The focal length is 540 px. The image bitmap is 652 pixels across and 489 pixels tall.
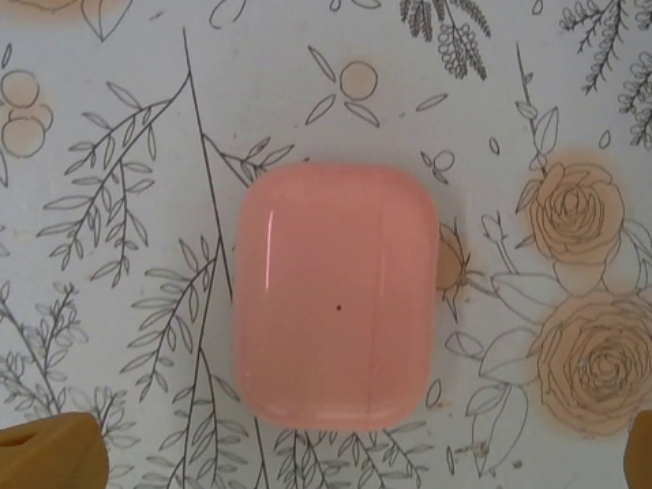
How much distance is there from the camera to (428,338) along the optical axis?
4.67 inches

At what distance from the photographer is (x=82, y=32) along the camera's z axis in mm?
124

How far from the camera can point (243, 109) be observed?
0.128 m

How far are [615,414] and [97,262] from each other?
139 millimetres

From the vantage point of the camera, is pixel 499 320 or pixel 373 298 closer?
pixel 373 298

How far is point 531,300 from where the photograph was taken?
0.448 ft

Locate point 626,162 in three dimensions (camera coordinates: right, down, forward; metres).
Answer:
(0.079, -0.021, 0.135)

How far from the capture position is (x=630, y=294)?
5.43 inches

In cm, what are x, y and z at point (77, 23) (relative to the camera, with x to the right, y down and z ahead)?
(-5.6, -5.0, 12.4)

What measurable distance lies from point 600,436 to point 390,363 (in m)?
0.072

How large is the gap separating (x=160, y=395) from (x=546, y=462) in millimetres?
102

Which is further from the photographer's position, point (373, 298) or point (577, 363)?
point (577, 363)

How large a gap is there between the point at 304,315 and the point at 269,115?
0.049m

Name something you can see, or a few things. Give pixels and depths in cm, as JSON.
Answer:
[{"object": "pink charging case", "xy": [337, 296], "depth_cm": 11.2}]

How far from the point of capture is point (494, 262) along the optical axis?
13.5 cm

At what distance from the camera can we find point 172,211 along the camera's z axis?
12.9 cm

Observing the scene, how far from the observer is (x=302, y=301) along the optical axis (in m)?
0.112
